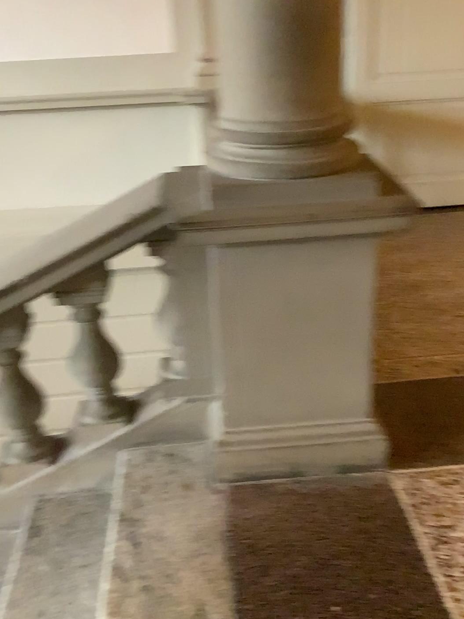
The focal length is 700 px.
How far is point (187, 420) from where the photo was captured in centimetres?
249

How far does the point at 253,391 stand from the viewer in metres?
2.21

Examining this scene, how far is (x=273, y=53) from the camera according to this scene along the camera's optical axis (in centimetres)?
186

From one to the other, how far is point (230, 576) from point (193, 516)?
276 mm

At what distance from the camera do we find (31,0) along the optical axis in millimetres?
4360

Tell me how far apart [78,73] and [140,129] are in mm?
520

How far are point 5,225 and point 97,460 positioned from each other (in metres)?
2.77

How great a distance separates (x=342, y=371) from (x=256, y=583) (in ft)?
2.23

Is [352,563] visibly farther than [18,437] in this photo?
No

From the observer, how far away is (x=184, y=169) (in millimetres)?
2157

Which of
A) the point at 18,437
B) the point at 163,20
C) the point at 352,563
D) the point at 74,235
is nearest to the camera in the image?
the point at 352,563

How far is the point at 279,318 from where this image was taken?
6.90ft

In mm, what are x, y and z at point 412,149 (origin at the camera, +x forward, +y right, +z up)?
(4759, 1224, 1086)

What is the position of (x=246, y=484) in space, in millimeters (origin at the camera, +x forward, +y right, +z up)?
(2276, 48, -565)

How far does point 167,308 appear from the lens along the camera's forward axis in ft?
7.88

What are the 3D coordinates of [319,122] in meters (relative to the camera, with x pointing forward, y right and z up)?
(1.92, 0.24, 0.51)

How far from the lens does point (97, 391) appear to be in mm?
2465

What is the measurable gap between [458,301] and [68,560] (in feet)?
7.25

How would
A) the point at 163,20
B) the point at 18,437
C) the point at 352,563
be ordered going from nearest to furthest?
the point at 352,563 < the point at 18,437 < the point at 163,20

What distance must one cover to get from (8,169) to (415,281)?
110 inches

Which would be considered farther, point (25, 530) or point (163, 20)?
point (163, 20)

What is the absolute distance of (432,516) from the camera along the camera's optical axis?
2.08 m
